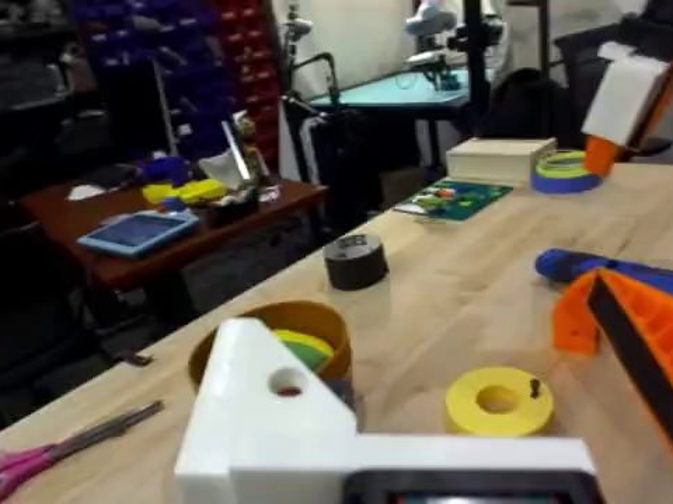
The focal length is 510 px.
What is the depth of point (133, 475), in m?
0.465
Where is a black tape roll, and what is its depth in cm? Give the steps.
Position in the image: (354, 254)
Opposite edges: (327, 269), (384, 255)
Size in the image = √((384 - 327)² + (269 - 255)²) = 59 px
True size ≈ 8.1 cm
Distance = focal length · true size / size in the image = 510 · 8.1 / 59 = 70.0 cm
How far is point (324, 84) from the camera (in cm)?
302.1
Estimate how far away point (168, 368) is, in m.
0.615
